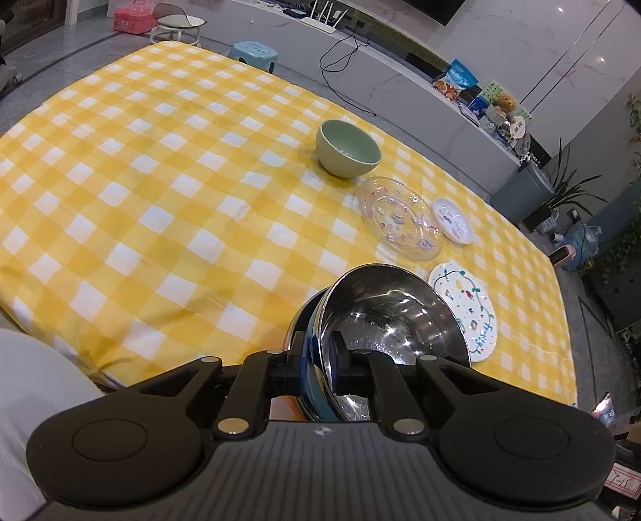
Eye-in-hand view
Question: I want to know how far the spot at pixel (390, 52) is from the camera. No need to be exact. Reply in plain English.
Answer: Looks like 1.4 m.

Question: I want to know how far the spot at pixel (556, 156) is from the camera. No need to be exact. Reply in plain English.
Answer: Looks like 1.5 m.

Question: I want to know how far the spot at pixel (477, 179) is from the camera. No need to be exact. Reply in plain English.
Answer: Looks like 1.6 m.

